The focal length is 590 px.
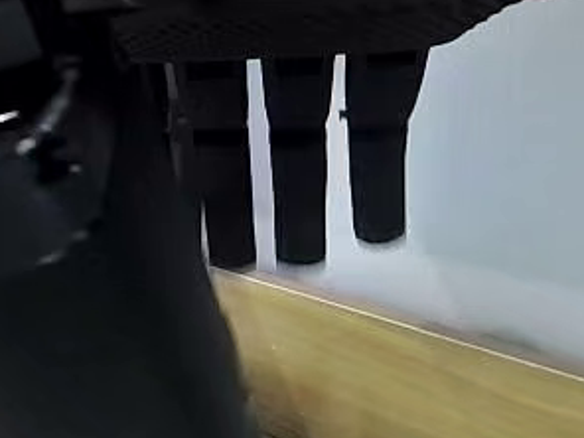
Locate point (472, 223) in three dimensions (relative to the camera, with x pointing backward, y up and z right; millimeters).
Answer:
(-269, -1, 78)

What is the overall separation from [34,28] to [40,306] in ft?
0.092

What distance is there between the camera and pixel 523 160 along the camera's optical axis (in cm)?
25.8

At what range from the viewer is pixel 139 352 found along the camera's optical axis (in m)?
0.067

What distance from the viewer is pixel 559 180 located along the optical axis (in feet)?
0.825

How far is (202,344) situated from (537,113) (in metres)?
0.219

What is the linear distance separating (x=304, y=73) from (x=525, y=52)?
16.3 centimetres

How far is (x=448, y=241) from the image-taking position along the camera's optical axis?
274mm

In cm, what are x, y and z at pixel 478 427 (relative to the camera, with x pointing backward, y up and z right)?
(-23.1, -7.6, 6.8)

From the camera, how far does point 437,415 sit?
0.781 ft

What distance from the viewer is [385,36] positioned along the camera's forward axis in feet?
0.246

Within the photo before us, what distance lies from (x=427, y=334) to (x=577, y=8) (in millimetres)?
140

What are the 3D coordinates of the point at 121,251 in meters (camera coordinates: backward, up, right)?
(-0.063, -0.003, -0.018)

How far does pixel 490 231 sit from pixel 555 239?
25 mm

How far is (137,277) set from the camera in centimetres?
6.5

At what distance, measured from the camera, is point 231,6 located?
65 mm

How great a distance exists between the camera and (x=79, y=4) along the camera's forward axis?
0.059 metres
